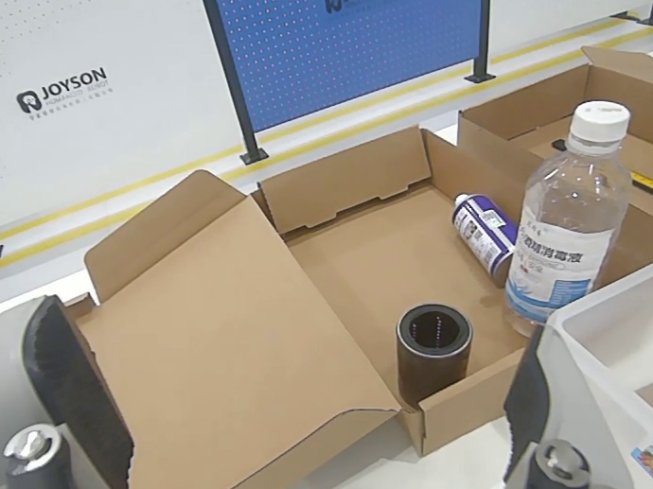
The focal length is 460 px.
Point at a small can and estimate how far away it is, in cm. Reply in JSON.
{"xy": [480, 221], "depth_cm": 42.5}
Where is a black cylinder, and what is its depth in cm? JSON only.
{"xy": [433, 333], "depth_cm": 32.5}
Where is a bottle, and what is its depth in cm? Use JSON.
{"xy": [576, 200], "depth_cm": 28.1}
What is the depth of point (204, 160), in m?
2.471
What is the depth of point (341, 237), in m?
0.511
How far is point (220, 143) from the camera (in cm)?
244.8
